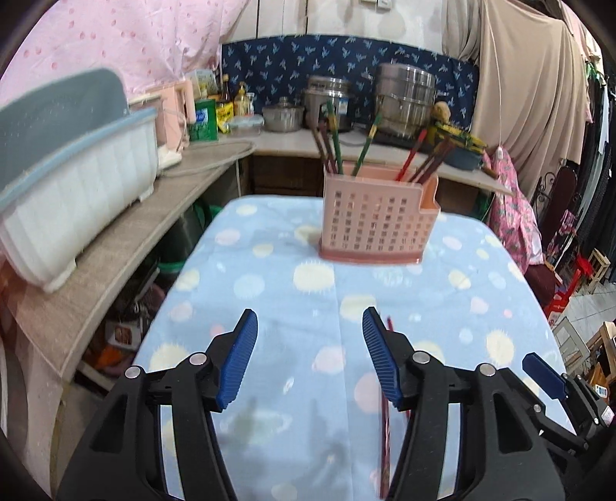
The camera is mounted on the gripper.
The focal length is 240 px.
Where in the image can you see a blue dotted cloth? [293, 405]
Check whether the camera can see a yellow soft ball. No.
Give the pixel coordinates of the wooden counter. [116, 247]
